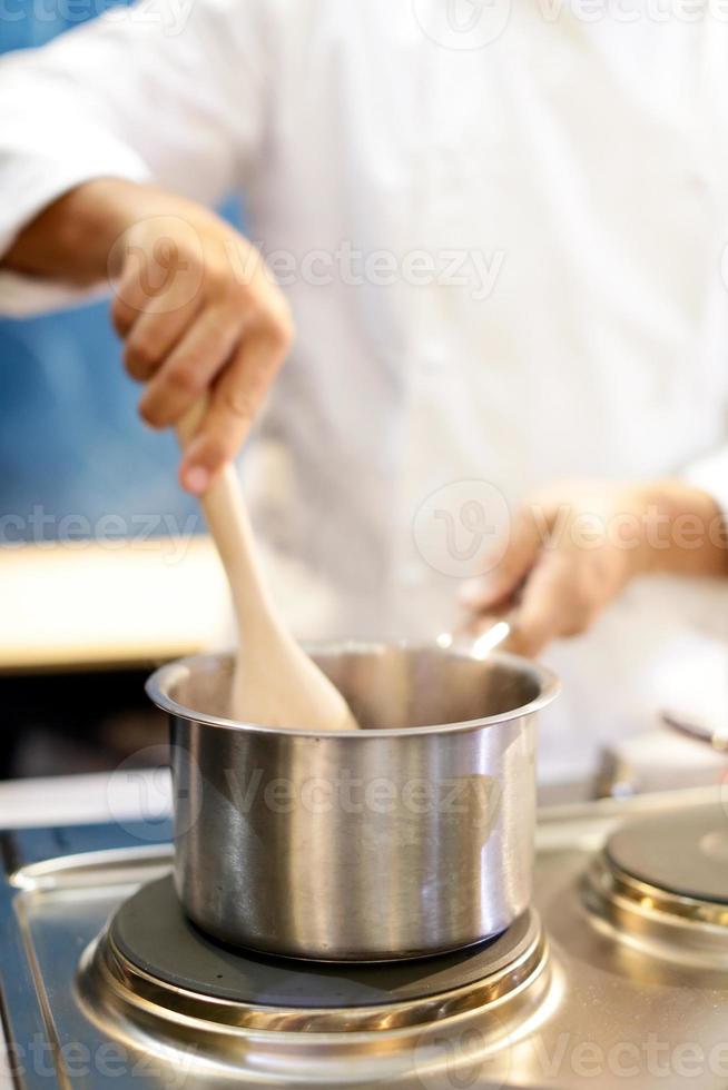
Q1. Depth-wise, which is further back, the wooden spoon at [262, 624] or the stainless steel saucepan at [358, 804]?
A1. the wooden spoon

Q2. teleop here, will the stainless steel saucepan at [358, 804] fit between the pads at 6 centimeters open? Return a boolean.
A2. false

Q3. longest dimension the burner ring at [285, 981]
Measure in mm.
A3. 188 millimeters

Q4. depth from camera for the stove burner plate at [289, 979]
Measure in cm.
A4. 73.7 centimeters

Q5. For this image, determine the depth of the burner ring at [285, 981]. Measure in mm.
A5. 734 millimeters

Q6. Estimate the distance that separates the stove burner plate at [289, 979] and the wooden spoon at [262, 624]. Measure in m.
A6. 0.188 meters

